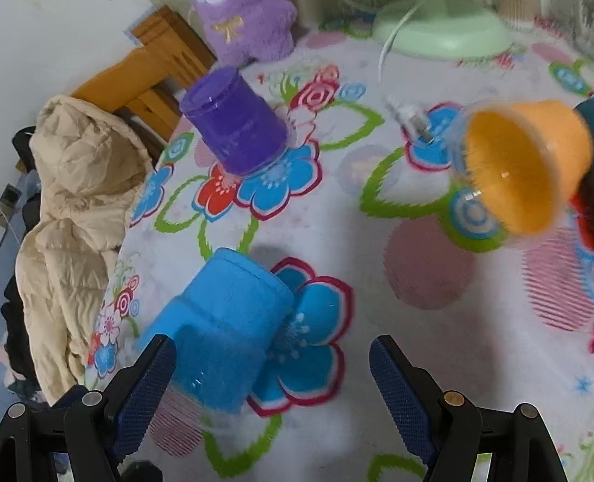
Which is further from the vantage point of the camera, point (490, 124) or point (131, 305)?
point (131, 305)

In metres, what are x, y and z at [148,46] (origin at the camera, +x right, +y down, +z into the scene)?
(-0.236, -0.334, 0.357)

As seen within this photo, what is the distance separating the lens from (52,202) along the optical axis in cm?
47.1

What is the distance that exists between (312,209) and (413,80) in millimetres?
162

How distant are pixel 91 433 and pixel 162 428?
0.154 m

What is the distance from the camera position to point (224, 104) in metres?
0.185

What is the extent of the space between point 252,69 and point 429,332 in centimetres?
37.2

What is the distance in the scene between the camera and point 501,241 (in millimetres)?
138

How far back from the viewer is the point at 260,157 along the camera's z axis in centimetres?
22.3

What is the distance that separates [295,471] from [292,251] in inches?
5.41

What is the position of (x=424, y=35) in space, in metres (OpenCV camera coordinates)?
(0.136, -0.214, 0.223)

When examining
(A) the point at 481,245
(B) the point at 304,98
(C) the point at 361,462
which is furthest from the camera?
(B) the point at 304,98

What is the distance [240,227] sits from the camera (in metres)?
0.218

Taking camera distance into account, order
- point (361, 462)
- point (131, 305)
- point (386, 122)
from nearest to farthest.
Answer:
1. point (361, 462)
2. point (386, 122)
3. point (131, 305)

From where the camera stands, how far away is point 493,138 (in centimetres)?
12.6

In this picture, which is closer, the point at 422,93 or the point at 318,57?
the point at 422,93

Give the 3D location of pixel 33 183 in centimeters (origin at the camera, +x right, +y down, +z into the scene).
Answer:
(-83.5, -20.9, 63.1)

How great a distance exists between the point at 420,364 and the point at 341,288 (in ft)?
0.206

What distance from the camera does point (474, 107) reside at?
11.8cm

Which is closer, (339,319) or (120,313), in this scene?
(339,319)

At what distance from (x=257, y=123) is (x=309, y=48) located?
203 mm

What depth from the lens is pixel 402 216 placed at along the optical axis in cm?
17.1

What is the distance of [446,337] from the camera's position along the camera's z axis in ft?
0.426
